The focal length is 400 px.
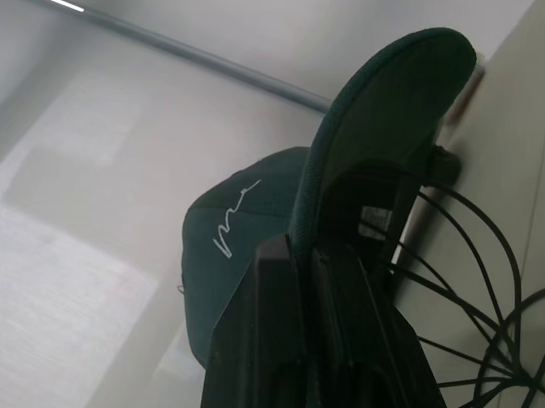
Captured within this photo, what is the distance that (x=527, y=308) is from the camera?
27.2cm

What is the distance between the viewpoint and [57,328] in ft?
2.320

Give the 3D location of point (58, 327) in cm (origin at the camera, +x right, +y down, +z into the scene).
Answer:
(-39.5, 22.9, 70.8)

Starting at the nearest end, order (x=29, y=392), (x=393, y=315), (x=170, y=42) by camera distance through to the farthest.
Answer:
(x=393, y=315) < (x=29, y=392) < (x=170, y=42)

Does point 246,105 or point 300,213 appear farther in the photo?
point 246,105

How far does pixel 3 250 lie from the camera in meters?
0.759

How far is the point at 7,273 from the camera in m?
0.743

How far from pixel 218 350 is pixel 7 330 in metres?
0.826

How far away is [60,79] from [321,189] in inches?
38.29

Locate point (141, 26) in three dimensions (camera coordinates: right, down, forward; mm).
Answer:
(-308, -417, 916)

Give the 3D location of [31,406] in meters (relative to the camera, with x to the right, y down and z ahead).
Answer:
(-0.416, 0.351, 0.657)

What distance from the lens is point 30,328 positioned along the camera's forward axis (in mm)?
707

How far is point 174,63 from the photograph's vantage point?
887 mm

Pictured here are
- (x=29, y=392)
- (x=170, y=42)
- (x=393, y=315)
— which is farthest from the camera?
(x=170, y=42)

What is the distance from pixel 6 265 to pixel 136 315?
282 millimetres

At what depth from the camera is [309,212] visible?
0.283 feet

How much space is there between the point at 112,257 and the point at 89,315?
0.114 metres

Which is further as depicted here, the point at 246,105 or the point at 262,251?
the point at 246,105

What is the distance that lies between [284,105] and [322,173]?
800 millimetres

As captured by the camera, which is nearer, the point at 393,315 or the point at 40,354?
the point at 393,315

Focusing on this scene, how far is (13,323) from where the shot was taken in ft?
2.328

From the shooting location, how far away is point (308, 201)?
0.087 metres

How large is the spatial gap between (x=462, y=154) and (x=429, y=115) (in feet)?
1.684
